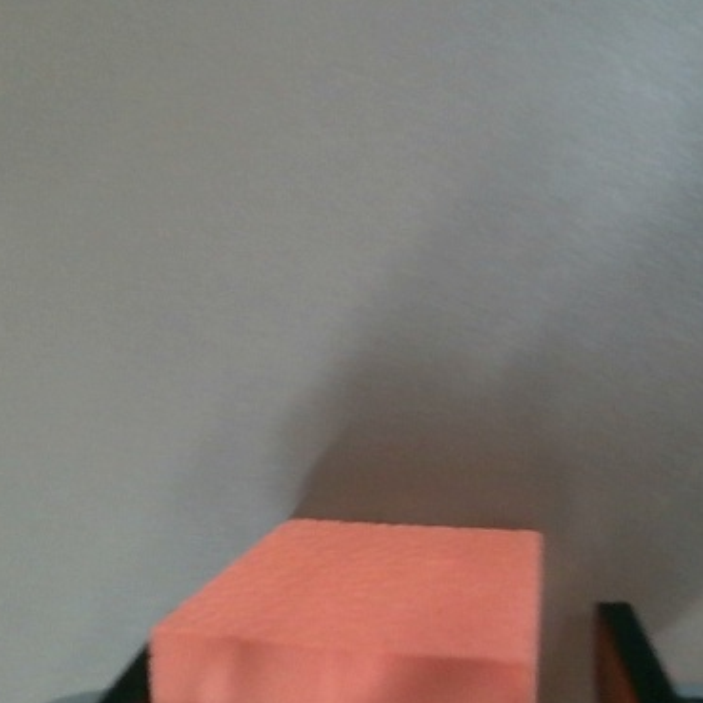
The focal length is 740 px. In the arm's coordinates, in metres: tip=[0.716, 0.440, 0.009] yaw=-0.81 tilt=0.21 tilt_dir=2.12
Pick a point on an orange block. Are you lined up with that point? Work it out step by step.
Orange block: at (357, 667)
Going straight down, the gripper lands at: (403, 623)
Offset right in the picture ≈ 0.008 m (measured parallel to the ground, though from here the point appears left of the landing spot)
Offset up in the picture ≈ 0.019 m (measured parallel to the ground, though from here the point appears below the landing spot)
Picture right, in the arm's axes = (cos(yaw), sin(yaw)) = (cos(-0.81), sin(-0.81)) = (0.689, -0.724)
Picture up, in the arm's axes = (-sin(yaw), cos(yaw)) = (0.724, 0.689)
Move = offset right · picture right + offset up · picture up = 0.008 · (0.689, -0.724) + 0.019 · (0.724, 0.689) = (0.019, 0.007) m
New position = tip + move = (0.716, 0.440) + (0.019, 0.007) = (0.735, 0.447) m
Length of the move = √(0.019² + 0.007²) = 0.02025 m
Lined up (within 0.02 m)? 0.02025 ≥ 0.02, so no
